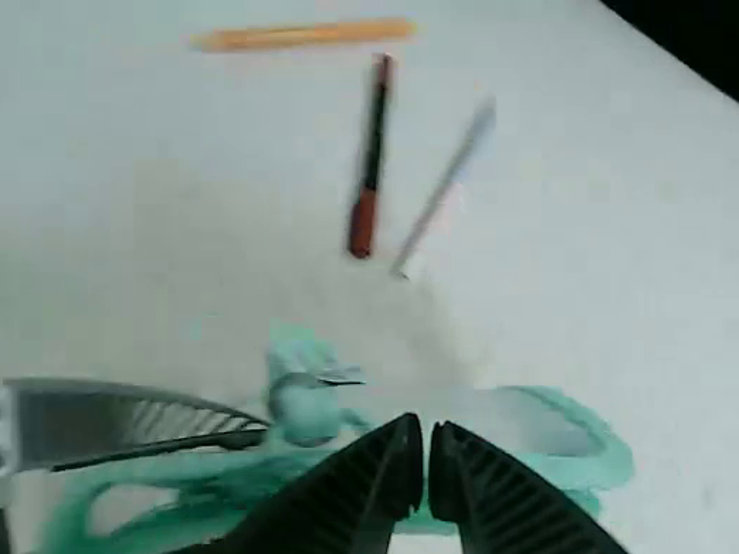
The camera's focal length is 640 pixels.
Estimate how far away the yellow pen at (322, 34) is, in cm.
40.0
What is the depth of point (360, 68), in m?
0.410
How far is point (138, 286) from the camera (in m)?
0.345
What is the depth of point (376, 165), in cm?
38.4
